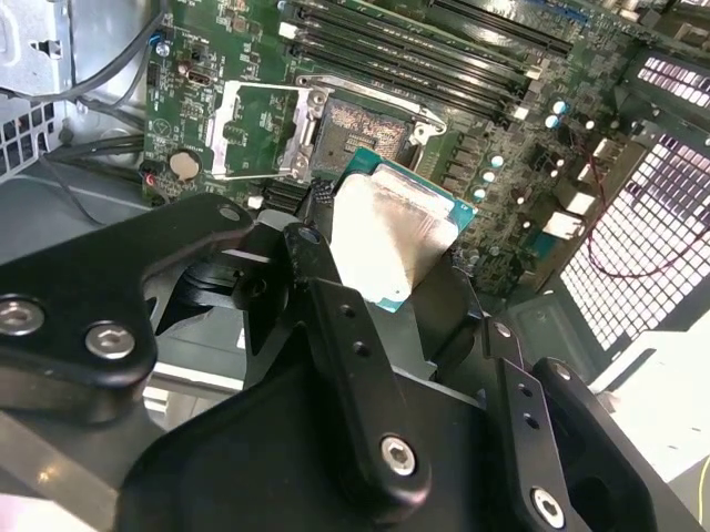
Work out which of the spot at (225, 58) and the spot at (544, 262) is closer to the camera.
spot at (225, 58)
distance from the spot at (640, 327) to the spot at (385, 149)? (Unit: millimeters) Roughly is fine. Digits only.
186
Compute the depth of the spot at (627, 286) in camera coordinates. (Unit: millimeters) Roughly is fine. Digits only.
253
From the camera, how far is the spot at (385, 149)? (Unit: millimeters) Roughly is fine. Digits only.
299
